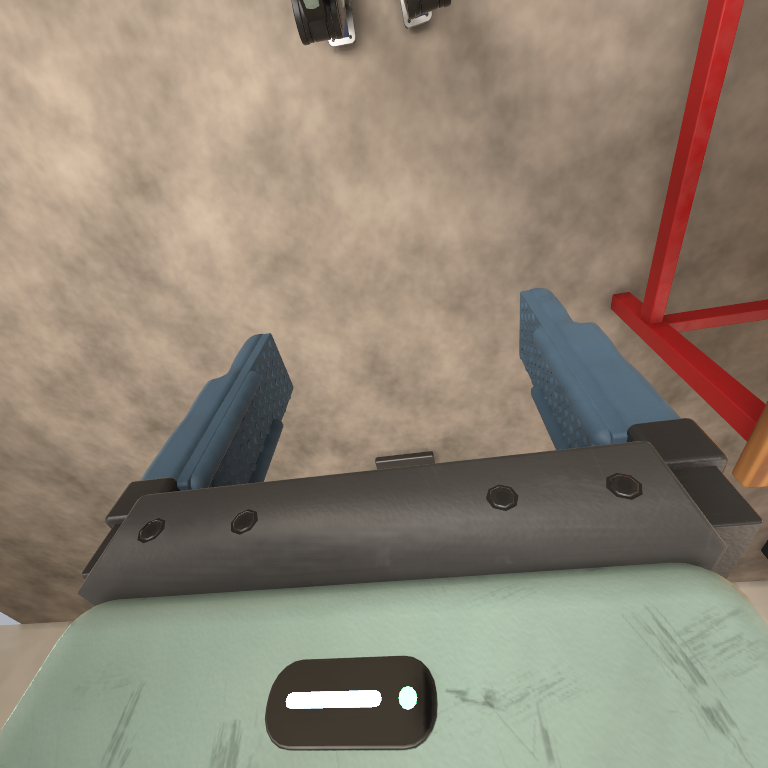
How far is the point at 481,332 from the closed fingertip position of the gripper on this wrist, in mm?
1440

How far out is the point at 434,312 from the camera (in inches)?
58.36

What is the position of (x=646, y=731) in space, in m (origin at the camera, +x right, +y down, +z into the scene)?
(0.025, 0.033, 0.036)

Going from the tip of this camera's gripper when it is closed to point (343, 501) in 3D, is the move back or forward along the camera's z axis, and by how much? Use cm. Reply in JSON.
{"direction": "back", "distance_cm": 8.8}

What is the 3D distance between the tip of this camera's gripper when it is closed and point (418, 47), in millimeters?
1247

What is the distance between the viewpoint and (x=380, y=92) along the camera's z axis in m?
1.085

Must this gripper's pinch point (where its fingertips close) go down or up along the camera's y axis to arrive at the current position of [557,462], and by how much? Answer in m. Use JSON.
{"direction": "down", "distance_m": 0.029}

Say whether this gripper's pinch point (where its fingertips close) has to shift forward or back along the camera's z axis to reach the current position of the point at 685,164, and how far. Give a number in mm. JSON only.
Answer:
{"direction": "forward", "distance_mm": 811}

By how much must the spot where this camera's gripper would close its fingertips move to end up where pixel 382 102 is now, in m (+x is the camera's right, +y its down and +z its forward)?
(-0.009, -0.793, 0.945)

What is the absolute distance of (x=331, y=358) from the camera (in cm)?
162.3

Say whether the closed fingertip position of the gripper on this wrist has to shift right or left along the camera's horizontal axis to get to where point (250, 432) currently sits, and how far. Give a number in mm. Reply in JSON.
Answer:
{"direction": "left", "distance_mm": 48}

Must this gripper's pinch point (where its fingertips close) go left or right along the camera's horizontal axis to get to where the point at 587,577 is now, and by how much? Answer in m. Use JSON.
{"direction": "right", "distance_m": 0.021}

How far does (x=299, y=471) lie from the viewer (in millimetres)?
2060

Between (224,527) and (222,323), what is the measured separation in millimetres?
1623

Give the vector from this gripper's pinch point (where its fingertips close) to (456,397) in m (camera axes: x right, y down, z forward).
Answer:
(0.323, 0.077, 1.574)

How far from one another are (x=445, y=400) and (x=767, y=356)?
130.4 cm

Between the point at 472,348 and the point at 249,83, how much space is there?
113.7 centimetres

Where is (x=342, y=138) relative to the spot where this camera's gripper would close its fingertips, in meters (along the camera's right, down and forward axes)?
(-0.130, -0.725, 1.000)

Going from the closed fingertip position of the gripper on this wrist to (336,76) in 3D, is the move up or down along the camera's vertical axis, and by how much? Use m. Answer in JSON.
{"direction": "up", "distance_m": 0.842}

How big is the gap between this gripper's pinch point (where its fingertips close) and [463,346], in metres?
1.458
